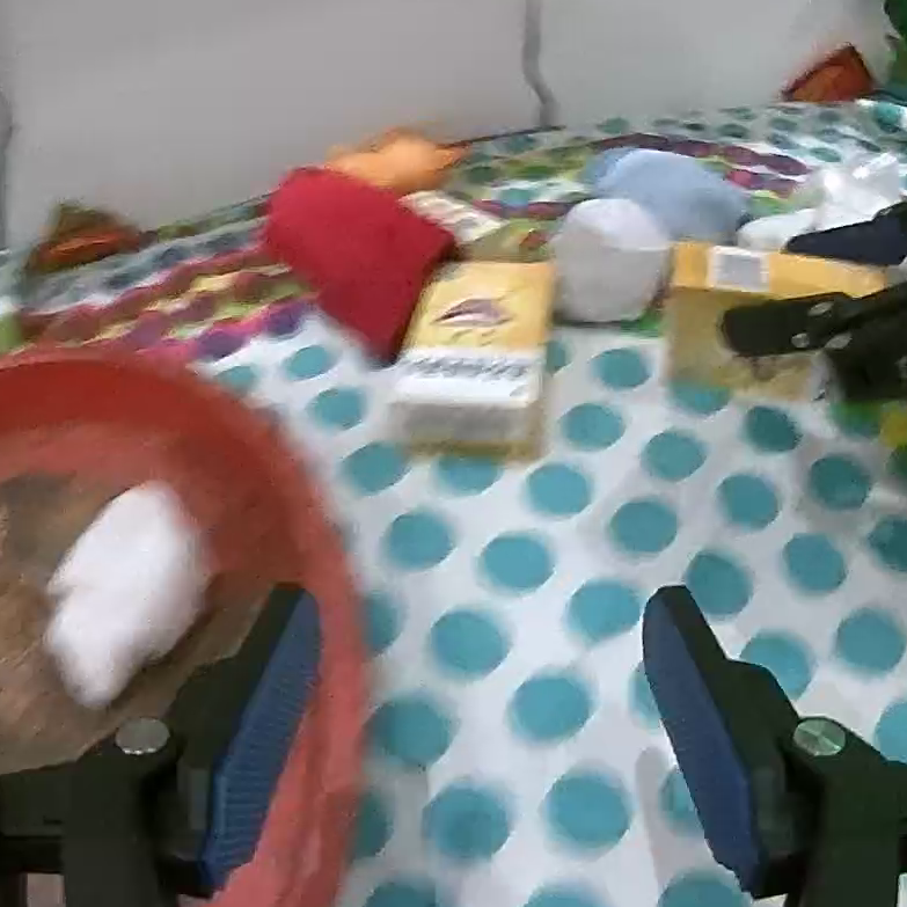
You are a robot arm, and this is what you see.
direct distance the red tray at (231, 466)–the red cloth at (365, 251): 0.11 m
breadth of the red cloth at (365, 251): 0.06 m
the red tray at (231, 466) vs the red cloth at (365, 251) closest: the red tray
